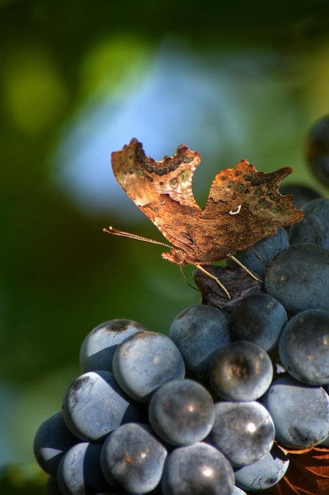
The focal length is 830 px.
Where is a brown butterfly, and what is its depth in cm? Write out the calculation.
Position in the image: (222, 209)
Endpoints: (118, 183), (298, 221)
Size in pixels = sqrt((298 - 118)^2 + (221 - 183)^2) = 184 px
Actual size ≈ 3.7 cm
Depth = focal length * actual size / size in pixels = 830 * 3.7 / 184 = 16.7 cm
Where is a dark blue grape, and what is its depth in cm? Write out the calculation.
Position in the image: (96, 406)
Endpoints: (62, 409), (134, 404)
Size in pixels = sqrt((134 - 62)^2 + (409 - 404)^2) = 72 px
Actual size ≈ 1.3 cm
Depth = focal length * actual size / size in pixels = 830 * 1.3 / 72 = 15.0 cm
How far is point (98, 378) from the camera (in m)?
0.156
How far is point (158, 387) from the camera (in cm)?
15.1
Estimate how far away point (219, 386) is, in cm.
14.8
